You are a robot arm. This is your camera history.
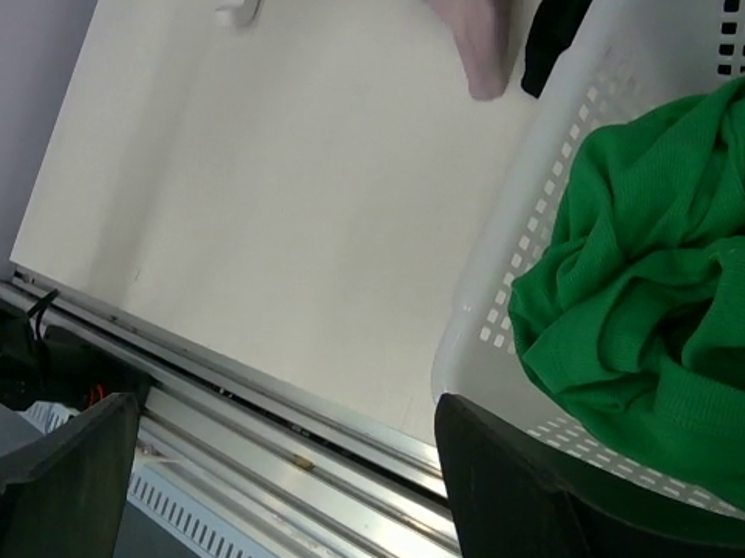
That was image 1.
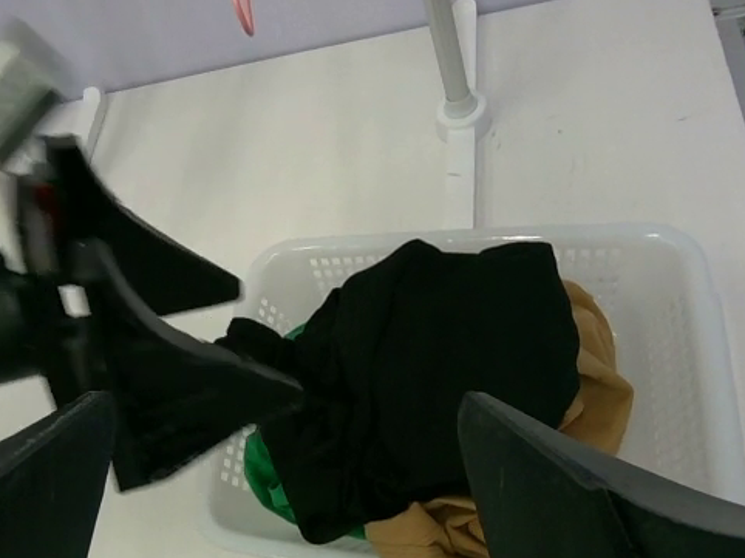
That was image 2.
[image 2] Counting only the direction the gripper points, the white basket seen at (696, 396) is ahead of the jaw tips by 131 millimeters.
